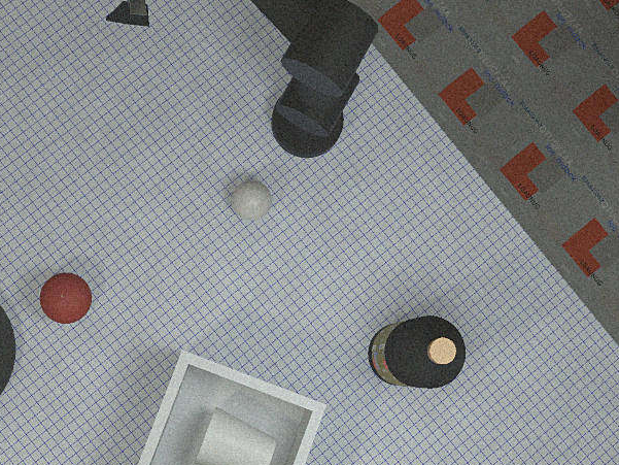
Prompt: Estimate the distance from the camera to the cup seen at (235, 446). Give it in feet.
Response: roughly 4.9 ft

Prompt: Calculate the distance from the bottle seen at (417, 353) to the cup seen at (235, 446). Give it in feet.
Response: roughly 1.0 ft

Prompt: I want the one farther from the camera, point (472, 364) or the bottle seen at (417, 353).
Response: point (472, 364)

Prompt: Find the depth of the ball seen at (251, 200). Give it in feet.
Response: roughly 5.1 ft

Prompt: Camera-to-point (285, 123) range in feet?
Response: roughly 5.2 ft

